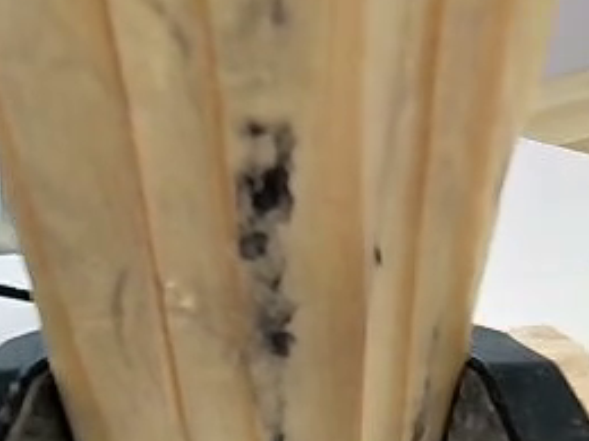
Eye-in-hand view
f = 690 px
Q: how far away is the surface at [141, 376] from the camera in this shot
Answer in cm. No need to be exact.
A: 7
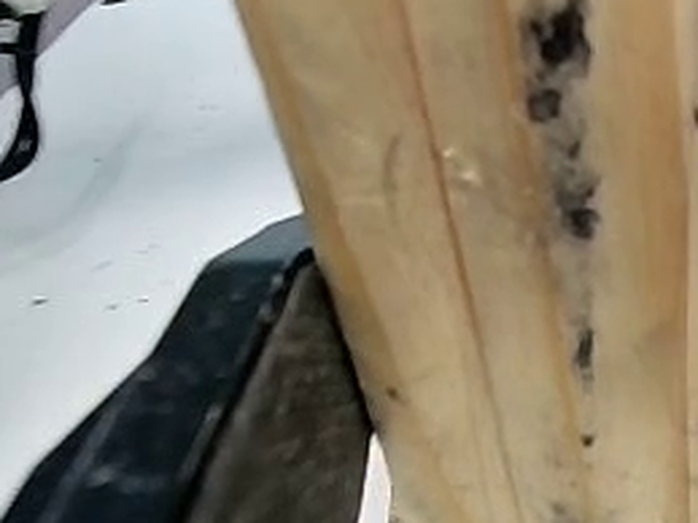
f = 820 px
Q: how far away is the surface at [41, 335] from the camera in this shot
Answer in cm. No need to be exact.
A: 33
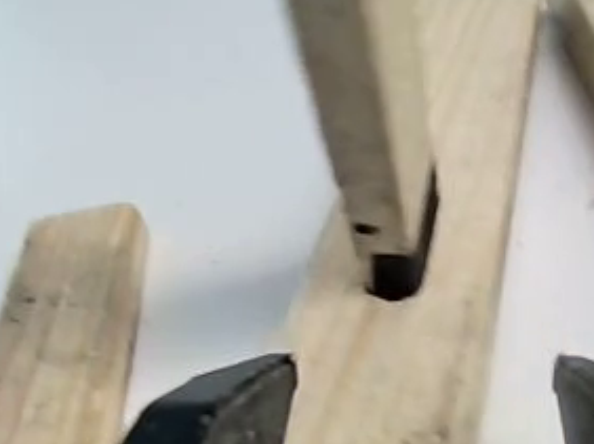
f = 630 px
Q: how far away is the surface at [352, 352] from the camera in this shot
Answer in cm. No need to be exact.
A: 11
